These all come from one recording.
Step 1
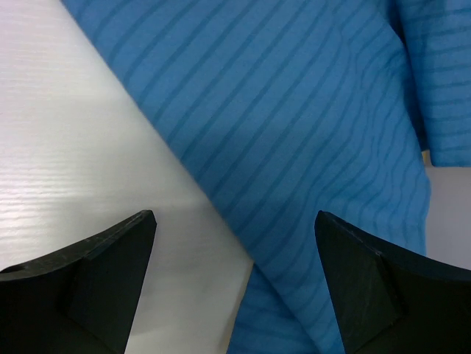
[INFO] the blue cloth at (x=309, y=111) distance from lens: 172 mm.
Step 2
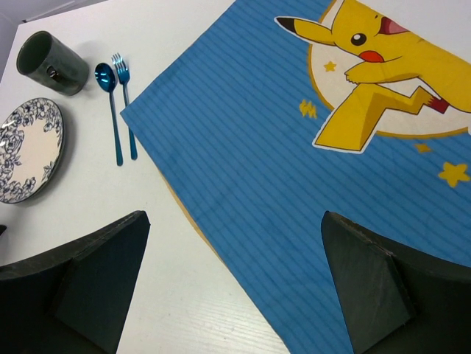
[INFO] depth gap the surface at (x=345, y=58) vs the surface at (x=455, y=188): 81 mm.
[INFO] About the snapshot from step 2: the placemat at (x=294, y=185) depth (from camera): 360 mm.
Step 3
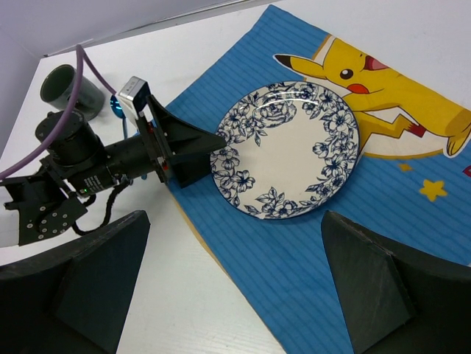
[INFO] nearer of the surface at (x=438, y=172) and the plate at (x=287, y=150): The surface at (x=438, y=172).
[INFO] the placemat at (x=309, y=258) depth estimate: 362 mm.
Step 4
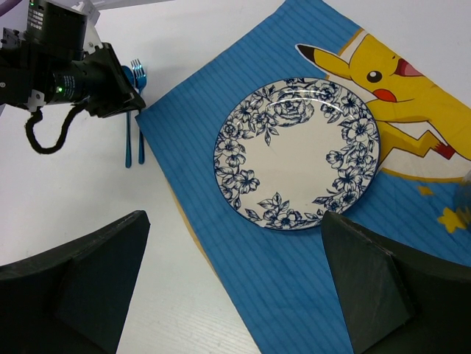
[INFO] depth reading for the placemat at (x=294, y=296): 334 mm.
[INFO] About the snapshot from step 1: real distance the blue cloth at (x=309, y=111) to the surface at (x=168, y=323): 143 mm.
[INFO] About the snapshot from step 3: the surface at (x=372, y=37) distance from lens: 441 mm.
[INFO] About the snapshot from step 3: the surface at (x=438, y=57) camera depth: 392 mm.
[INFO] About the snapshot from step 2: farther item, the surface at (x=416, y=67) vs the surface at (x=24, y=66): The surface at (x=24, y=66).
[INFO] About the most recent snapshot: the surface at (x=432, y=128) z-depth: 344 mm.
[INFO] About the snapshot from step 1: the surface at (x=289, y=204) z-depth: 166 mm.
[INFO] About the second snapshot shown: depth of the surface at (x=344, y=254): 117 mm.
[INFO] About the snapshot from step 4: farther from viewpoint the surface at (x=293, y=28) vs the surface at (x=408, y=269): The surface at (x=293, y=28).
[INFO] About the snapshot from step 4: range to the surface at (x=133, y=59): 576 mm.
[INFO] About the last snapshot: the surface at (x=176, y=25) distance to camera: 569 mm.
